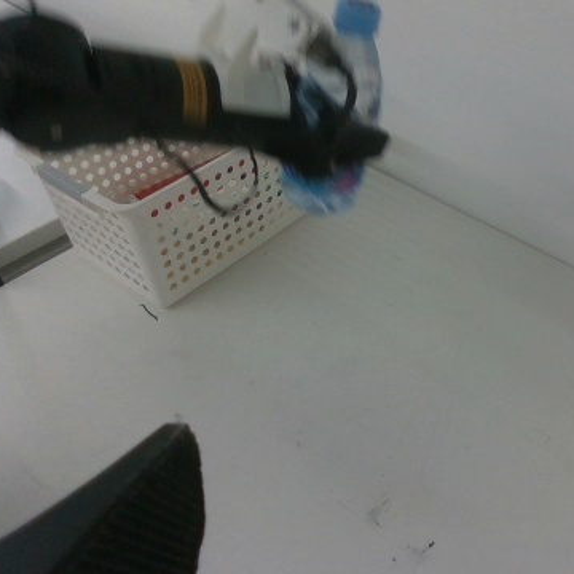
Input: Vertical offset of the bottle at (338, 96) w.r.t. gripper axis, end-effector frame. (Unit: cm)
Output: up by 2.4 centimetres
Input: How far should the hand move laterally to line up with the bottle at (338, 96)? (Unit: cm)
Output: left by 3.8 centimetres
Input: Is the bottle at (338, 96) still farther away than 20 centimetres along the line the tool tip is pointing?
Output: yes
